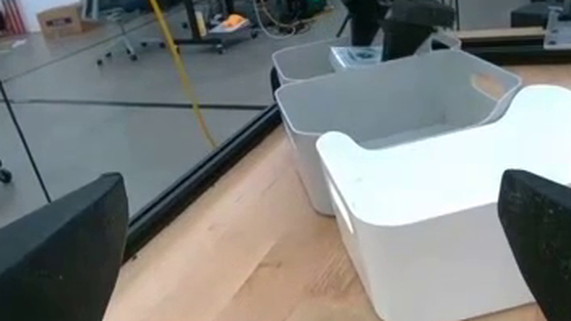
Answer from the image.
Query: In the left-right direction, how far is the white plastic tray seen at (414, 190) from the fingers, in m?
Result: Best guess: 0.102 m to the right.
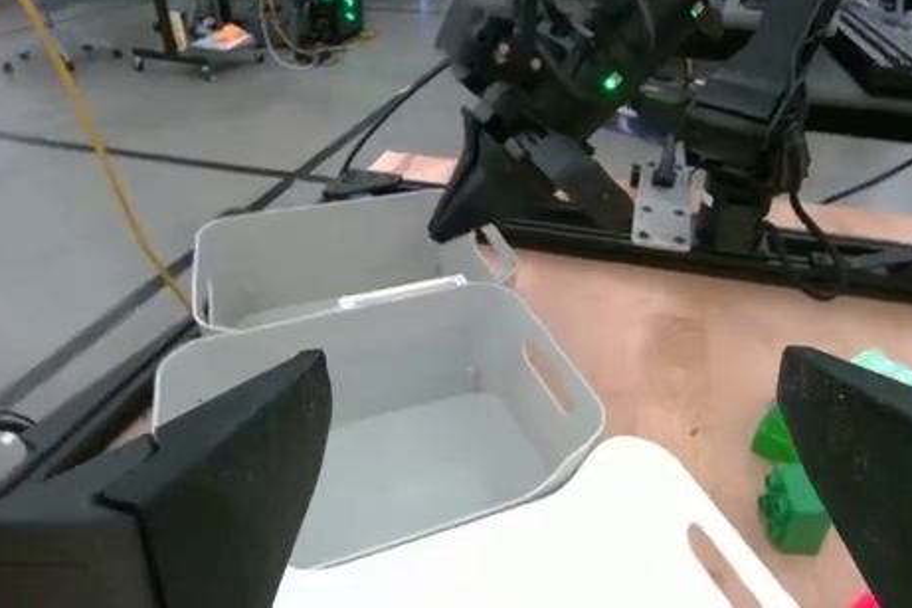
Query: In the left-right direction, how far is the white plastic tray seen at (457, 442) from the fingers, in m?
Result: Best guess: 0.031 m to the left.
